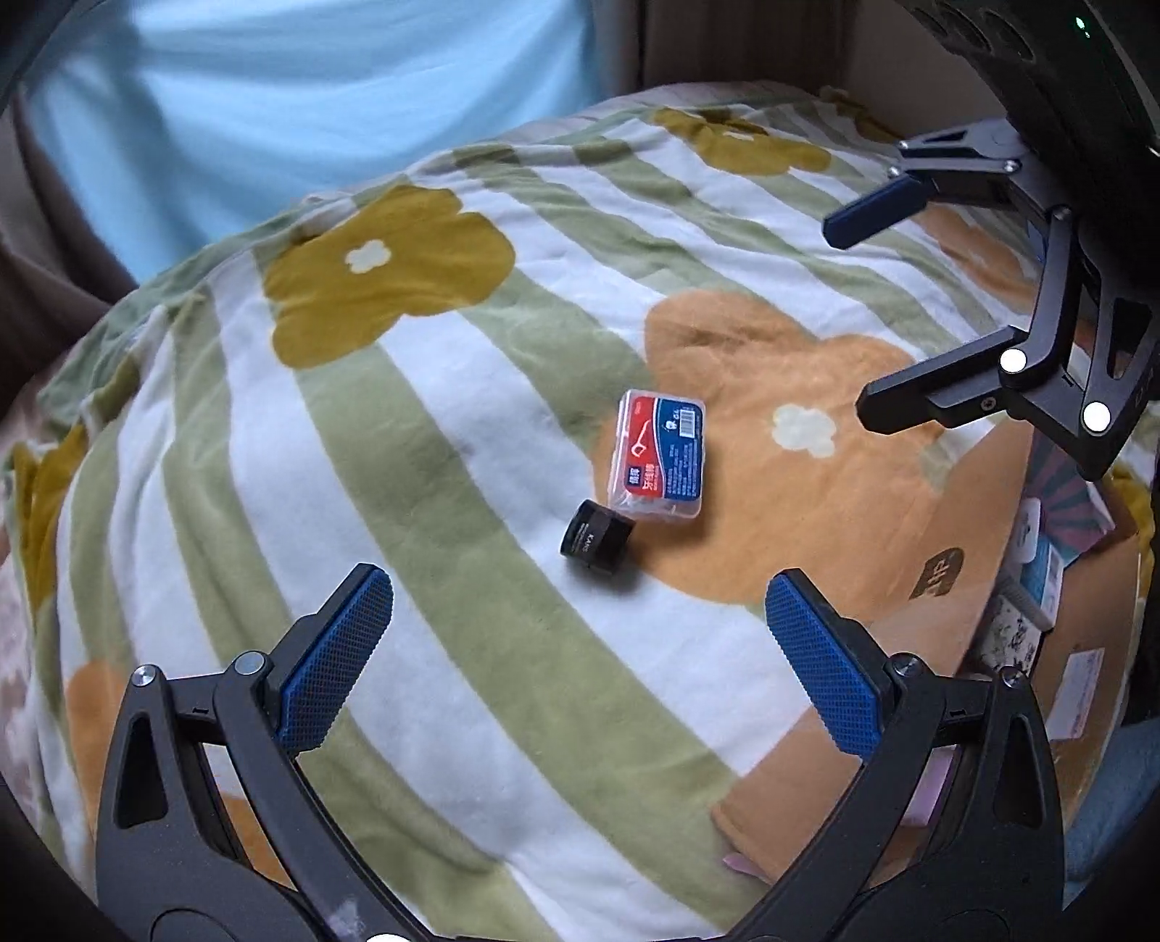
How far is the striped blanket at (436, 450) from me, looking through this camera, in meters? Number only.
0.264
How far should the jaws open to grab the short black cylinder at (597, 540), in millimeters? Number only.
33
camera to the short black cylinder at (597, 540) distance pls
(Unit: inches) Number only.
9.1
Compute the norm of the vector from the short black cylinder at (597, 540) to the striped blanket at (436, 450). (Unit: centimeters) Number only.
11.2
